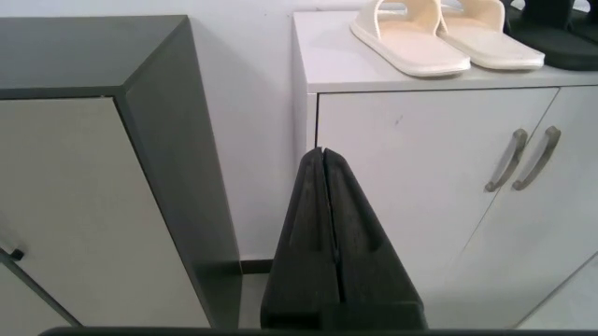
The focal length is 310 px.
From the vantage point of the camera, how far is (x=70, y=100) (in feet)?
0.915
